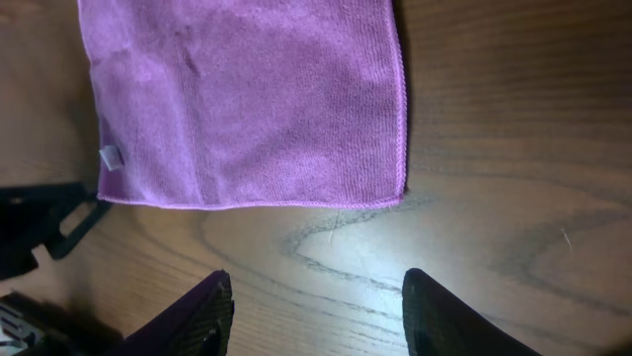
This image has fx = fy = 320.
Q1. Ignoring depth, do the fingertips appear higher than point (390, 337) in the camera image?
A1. yes

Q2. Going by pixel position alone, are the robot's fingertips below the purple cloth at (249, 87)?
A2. yes

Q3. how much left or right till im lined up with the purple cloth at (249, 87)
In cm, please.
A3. 4.6 centimetres to the left

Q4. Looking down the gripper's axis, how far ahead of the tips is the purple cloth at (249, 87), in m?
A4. 0.161 metres

